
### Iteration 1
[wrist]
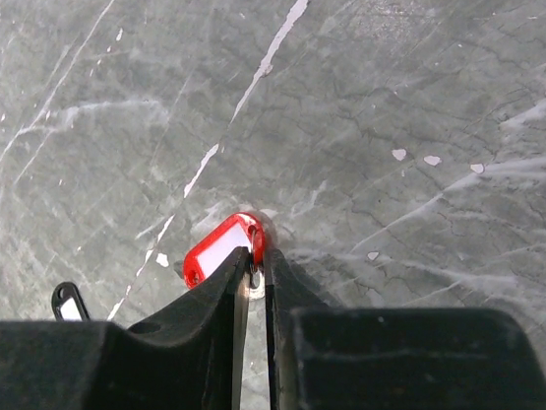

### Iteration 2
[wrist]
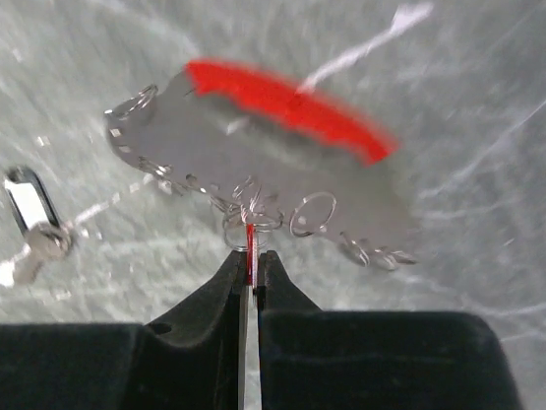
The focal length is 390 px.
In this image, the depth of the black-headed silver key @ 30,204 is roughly 0.23 m.
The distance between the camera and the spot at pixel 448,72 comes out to 0.21 m.
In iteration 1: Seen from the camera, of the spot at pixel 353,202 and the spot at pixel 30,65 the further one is the spot at pixel 30,65.
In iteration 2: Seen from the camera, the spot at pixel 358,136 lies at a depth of 0.22 m.
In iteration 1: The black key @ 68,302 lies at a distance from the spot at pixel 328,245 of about 0.17 m.
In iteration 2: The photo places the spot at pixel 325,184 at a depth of 0.23 m.
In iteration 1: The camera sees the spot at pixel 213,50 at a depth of 0.18 m.
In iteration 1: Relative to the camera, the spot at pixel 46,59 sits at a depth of 0.26 m.
